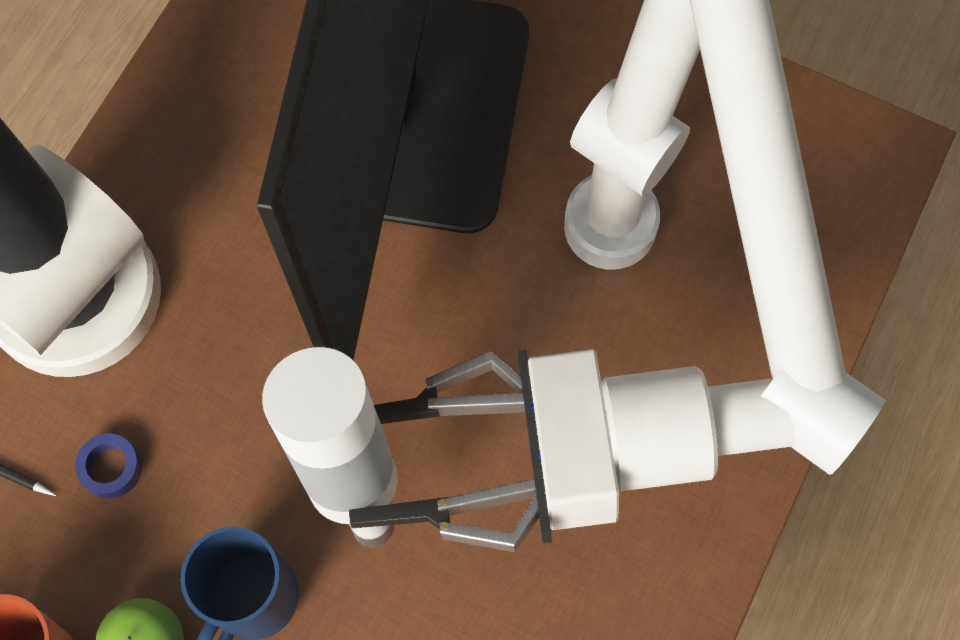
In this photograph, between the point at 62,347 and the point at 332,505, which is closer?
the point at 332,505

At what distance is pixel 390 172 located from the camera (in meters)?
1.06

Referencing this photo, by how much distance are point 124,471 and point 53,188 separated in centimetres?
23.4

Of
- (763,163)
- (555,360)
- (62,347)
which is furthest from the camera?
(62,347)

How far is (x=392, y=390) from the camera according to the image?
1.11 meters

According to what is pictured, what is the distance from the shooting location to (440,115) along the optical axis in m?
1.18

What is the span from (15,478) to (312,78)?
1.725 ft

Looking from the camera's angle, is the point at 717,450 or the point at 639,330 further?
the point at 639,330

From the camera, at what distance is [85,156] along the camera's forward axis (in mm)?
1181

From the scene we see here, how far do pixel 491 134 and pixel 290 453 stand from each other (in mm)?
458

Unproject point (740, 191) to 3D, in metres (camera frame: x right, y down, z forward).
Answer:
(0.159, -0.078, 0.832)

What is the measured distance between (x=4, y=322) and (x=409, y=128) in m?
0.38

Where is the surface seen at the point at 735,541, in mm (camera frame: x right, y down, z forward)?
(201, 174, 1072)

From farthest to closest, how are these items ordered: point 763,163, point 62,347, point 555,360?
point 62,347
point 555,360
point 763,163

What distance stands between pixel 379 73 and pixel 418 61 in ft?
0.90

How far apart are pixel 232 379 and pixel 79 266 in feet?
0.55

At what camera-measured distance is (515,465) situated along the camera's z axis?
1092 millimetres

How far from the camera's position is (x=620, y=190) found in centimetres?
102.7

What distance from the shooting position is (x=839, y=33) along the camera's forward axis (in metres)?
2.10

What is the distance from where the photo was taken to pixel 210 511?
42.58 inches

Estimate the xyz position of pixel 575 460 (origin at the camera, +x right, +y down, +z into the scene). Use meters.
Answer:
(0.059, 0.087, 0.848)

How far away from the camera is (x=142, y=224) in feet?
3.81
